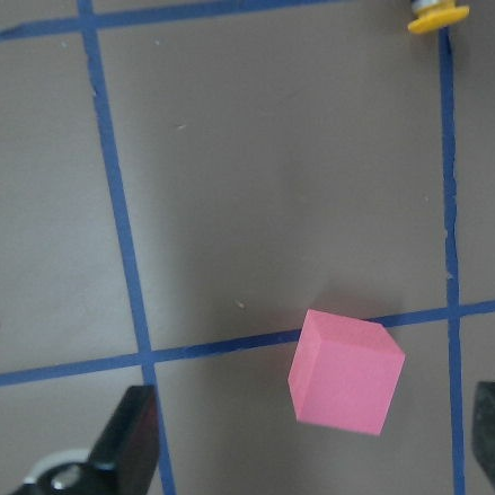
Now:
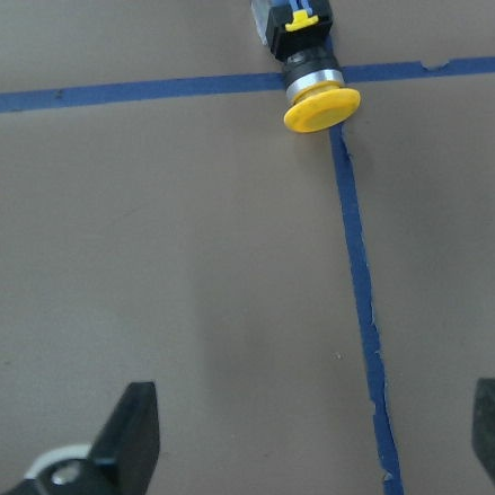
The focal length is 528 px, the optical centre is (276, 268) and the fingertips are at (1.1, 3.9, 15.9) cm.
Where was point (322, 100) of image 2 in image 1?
[440, 17]
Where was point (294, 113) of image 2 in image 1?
[417, 24]
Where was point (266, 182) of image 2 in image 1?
[388, 72]
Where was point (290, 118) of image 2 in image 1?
[413, 27]
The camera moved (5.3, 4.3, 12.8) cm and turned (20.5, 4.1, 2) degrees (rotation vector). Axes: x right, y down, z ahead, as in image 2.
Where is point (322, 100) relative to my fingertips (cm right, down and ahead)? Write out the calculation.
Match in image 1: (440, 17)
Lens distortion: small
Corrected for the turn = (440, 17) rotated by (-20.5, -4.1, -2) degrees = (381, 221)
Disparity in y = 221 - 100 = 121 px
Pixels from centre = 221 - 268 = -47 px
Depth = (focal length × move down - pixels from centre × move ahead) / disparity = (528 × 4.3 - (-47) × 12.8) / 121 = (2270.4 - (-601.6)) / 121 = 2872 / 121 = 23.7 cm
Right of the camera = (x - centre x) × depth / focal length = (322 - 276) × 23.7 / 528 = 2.1 cm
Down from the camera = (y - centre y) × depth / focal length = (100 - 268) × 23.7 / 528 = -7.5 cm
From the fingertips = (right, down, depth) - fingertips = (2.1, -7.5, 23.7) - (1.1, 3.9, 15.9) = (1.0, -11.4, 7.8) cm
Between the fingers? no
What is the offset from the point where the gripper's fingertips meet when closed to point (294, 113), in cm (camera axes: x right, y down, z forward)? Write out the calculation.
Match in image 1: (417, 24)
Lens distortion: small
Corrected for the turn = (417, 24) rotated by (-20.5, -4.1, -2) degrees = (362, 227)
Disparity in y = 227 - 113 = 114 px
Pixels from centre = 227 - 268 = -41 px
Depth = (focal length × move down - pixels from centre × move ahead) / disparity = (528 × 4.3 - (-41) × 12.8) / 114 = (2270.4 - (-524.8)) / 114 = 2795.2 / 114 = 24.5 cm
Right of the camera = (x - centre x) × depth / focal length = (294 - 276) × 24.5 / 528 = 0.8 cm
Down from the camera = (y - centre y) × depth / focal length = (113 - 268) × 24.5 / 528 = -7.2 cm
From the fingertips = (right, down, depth) - fingertips = (0.8, -7.2, 24.5) - (1.1, 3.9, 15.9) = (-0.3, -11.1, 8.6) cm
Between the fingers? no
